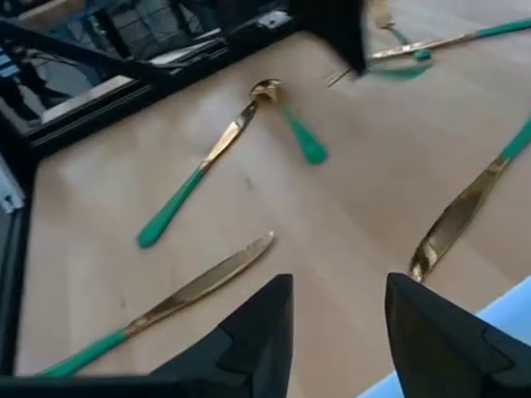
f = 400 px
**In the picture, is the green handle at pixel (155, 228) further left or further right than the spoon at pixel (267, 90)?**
left

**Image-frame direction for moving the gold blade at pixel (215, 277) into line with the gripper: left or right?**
right

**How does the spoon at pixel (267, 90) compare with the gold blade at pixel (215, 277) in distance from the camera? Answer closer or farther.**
farther

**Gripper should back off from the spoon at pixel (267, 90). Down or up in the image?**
down

